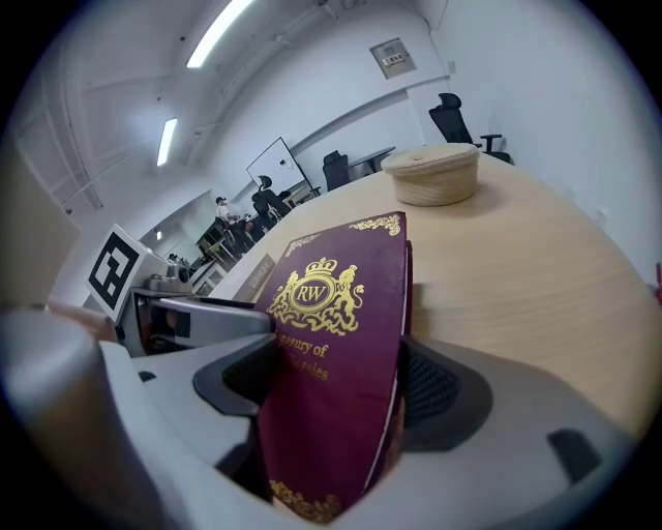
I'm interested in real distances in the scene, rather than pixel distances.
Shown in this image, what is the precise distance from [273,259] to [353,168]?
2648 mm

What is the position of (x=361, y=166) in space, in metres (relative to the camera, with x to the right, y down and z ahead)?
(0.408, -1.616, 2.410)

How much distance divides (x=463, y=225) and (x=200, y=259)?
284.80 inches

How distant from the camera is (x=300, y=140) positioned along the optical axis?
90.05 inches

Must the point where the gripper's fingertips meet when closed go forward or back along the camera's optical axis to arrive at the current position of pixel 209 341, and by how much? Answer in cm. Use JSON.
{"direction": "back", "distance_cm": 2.5}

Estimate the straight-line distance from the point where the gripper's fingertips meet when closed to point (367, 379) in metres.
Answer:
0.048

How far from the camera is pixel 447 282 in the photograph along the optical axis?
144mm

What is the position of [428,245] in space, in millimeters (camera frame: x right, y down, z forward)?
(124, -20, 195)

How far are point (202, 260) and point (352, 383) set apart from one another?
7.182m

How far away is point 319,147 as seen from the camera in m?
2.371

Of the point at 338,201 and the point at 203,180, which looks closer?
the point at 338,201

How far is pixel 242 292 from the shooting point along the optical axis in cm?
29.2

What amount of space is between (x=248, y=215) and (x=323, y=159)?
2.797 meters

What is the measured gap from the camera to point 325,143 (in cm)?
229.6

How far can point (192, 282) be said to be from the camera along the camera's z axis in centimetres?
107.5

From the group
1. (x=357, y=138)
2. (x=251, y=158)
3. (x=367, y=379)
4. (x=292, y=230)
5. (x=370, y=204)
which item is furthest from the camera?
(x=251, y=158)

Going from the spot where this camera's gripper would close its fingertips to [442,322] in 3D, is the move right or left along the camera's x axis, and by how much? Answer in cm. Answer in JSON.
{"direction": "right", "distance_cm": 10.0}

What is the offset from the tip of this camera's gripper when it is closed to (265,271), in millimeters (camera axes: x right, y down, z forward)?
(-167, -27, 249)

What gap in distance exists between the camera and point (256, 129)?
2276 mm

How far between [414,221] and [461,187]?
10.4cm

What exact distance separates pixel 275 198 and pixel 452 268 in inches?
82.93

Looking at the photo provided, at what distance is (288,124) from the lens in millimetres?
2124

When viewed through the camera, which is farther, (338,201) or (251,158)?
(251,158)

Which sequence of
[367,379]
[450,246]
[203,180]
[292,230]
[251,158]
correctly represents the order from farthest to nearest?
[203,180] → [251,158] → [292,230] → [450,246] → [367,379]

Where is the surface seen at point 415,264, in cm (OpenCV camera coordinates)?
(9.8, 0.5, 18.4)

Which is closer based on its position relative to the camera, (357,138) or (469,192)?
(469,192)

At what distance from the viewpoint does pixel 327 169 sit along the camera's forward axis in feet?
7.936
